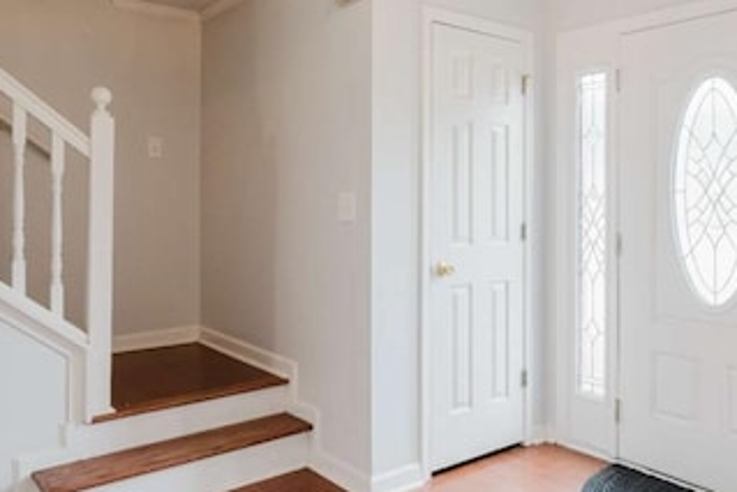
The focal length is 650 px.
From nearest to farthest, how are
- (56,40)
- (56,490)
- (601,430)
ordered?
(56,490)
(601,430)
(56,40)

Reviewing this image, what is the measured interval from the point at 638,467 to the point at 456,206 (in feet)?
4.87

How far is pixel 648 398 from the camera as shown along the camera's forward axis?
9.74 ft

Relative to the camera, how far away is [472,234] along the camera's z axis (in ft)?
10.2

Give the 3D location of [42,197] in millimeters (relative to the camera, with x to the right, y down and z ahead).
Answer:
(-1885, -304, 4003)

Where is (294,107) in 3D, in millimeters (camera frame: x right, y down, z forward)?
(-362, -714, 3308)

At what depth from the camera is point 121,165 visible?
4.21 metres

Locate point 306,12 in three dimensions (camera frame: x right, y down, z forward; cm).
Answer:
(-30, -117, 319)

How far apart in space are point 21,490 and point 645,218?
2.83 metres

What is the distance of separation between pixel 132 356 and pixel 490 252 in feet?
7.43

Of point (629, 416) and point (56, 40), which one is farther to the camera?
point (56, 40)

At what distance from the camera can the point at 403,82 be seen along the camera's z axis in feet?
9.34

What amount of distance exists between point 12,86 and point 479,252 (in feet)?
6.95

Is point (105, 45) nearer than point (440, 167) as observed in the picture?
No

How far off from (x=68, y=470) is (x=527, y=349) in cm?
211

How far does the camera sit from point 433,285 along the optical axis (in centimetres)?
300

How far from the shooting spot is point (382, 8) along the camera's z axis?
9.06 ft

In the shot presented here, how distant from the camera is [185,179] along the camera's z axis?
4425 mm

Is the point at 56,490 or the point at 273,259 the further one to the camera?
the point at 273,259

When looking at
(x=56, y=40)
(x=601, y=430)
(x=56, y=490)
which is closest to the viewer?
(x=56, y=490)

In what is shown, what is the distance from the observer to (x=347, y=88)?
292 centimetres

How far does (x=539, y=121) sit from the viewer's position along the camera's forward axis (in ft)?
10.9

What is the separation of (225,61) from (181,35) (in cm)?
53
